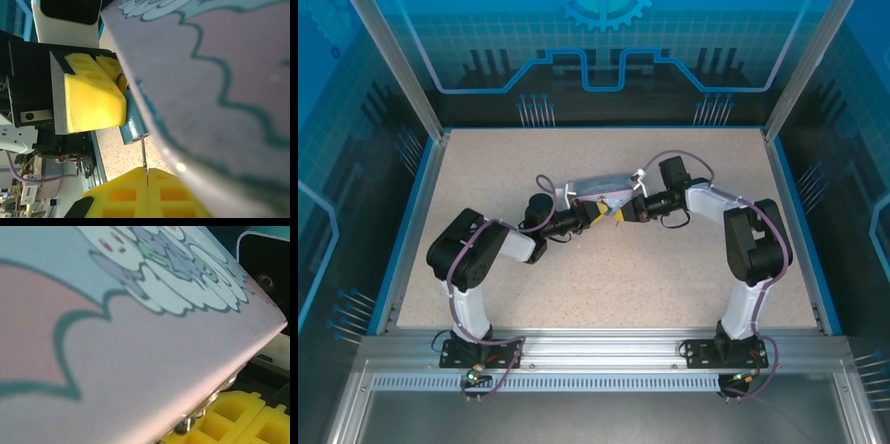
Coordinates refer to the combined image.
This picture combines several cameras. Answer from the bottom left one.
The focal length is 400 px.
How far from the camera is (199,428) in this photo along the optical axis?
14.3cm

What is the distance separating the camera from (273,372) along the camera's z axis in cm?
16.8

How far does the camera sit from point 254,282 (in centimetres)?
15.0

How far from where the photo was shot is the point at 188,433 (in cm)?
13.9

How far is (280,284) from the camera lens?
150 millimetres

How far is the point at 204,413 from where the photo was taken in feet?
0.47
